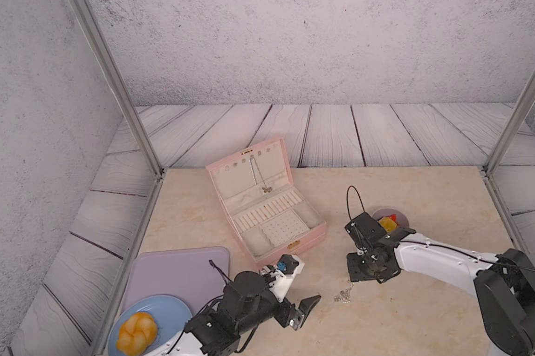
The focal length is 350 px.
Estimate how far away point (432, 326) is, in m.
0.878
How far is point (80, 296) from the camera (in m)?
0.852
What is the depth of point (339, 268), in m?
0.981
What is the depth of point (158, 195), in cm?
117.4
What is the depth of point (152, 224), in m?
1.093
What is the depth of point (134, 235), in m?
1.120
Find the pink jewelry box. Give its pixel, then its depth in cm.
(268, 218), 101.8 cm
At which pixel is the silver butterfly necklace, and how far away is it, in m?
(252, 159), 0.978 m
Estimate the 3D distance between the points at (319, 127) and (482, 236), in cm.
60.2
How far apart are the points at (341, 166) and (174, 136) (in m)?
0.580
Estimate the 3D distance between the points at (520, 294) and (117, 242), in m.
0.995
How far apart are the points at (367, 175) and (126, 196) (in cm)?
78.4
